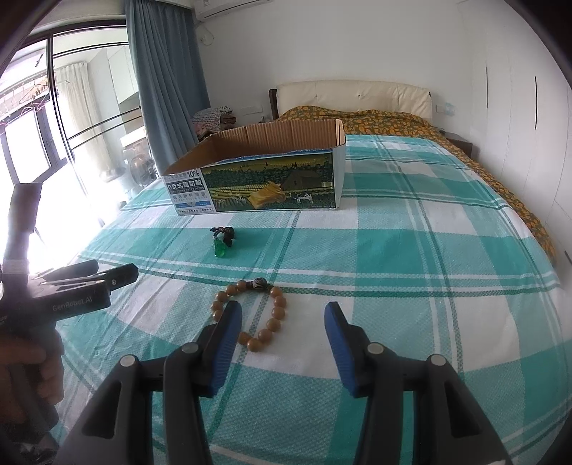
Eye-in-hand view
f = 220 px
(1) For the log: distance between the spot at column 353, row 136 and the yellow patterned quilt at column 393, row 121?
Solution: That's roughly 60.2 in.
(2) Determine whether the cardboard box at column 264, row 178 or the spot at column 312, row 97 is closer to the camera.
Solution: The cardboard box at column 264, row 178, I think.
(3) Estimate how far from the lens the yellow patterned quilt at column 393, row 121 is.
Solution: That's 63.0 in.
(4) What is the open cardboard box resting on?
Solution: The bed
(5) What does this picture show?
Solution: It shows a black gripper over a bed with a checked cover, where a loop of brown beads and an open cardboard box are lying.
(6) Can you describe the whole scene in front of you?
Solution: I'm looking across a bed with a teal and white checked cover in a bright bedroom, with a window and a blue-grey curtain on the left. An open cardboard box, a loop of brown beads and a small dark and green item are on the bed. Black gripper fingers show at the bottom, and a hand is holding a black device at the left edge.
